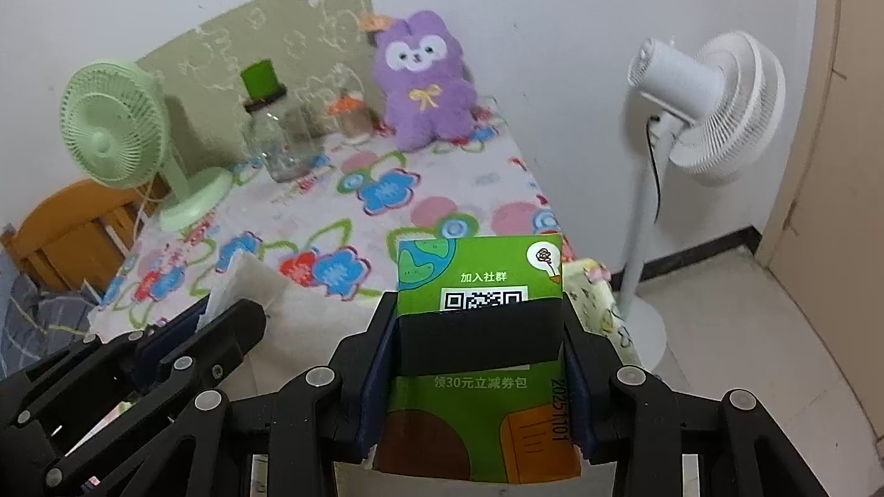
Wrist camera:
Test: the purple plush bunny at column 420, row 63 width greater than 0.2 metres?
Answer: No.
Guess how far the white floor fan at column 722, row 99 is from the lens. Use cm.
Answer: 51.1 centimetres.
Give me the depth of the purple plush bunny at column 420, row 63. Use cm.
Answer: 52.1 centimetres.
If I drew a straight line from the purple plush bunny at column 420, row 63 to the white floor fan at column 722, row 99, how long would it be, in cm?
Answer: 47.7 centimetres.
